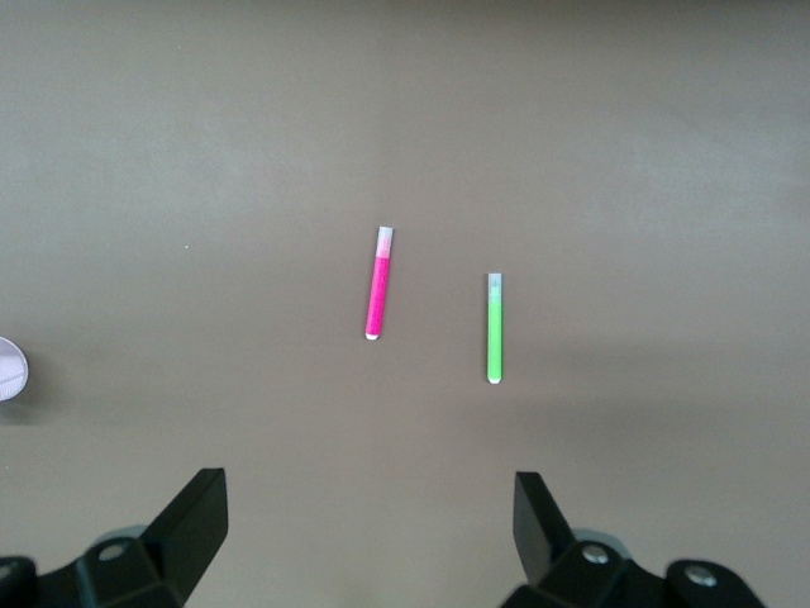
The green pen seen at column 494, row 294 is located 0.44 m from the end effector's fingertips.
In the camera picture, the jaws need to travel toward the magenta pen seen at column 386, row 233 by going up.
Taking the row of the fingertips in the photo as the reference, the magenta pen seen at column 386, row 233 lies above it.
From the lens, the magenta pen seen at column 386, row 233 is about 0.57 m away.
